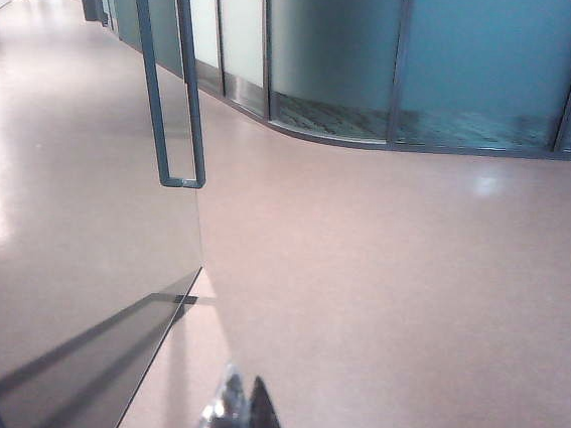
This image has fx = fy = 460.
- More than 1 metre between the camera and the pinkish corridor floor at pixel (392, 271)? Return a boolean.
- True
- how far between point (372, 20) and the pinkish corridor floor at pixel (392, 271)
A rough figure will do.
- About 1.6 metres, straight-line.
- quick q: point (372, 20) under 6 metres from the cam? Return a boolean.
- True
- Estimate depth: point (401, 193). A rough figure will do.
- Its depth is about 2.3 metres.
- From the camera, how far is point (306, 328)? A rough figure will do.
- 1.4 metres, roughly.
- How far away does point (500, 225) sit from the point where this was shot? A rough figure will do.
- Its depth is about 2.0 metres.
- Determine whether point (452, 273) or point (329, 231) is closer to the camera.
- Point (452, 273) is closest.
